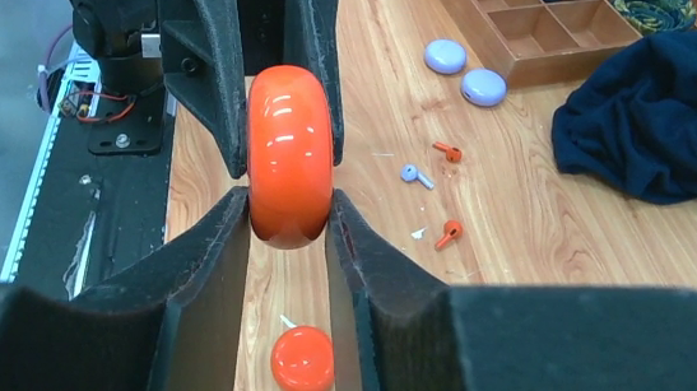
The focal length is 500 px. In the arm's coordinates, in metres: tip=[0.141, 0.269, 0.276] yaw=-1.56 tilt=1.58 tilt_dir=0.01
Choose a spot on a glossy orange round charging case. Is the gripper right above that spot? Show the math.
Glossy orange round charging case: at (289, 113)
Spot straight below the gripper: (288, 200)
Gap right in the picture ≈ -0.001 m
Gap up in the picture ≈ -0.001 m
Picture right, in the arm's axes = (cos(yaw), sin(yaw)) = (cos(-1.56), sin(-1.56)) = (0.011, -1.000)
Picture up, in the arm's axes = (-sin(yaw), cos(yaw)) = (1.000, 0.011)
Move = gap right × picture right + gap up × picture up = -0.001 × (0.011, -1.000) + (-0.001) × (1.000, 0.011) = (-0.001, 0.001) m
Target = tip + move = (0.141, 0.269) + (-0.001, 0.001) = (0.140, 0.270) m
Distance to move = √((-0.001)² + 0.001²) = 0.001 m
Lined up (within 0.02 m)? 0.001 < 0.02, so yes
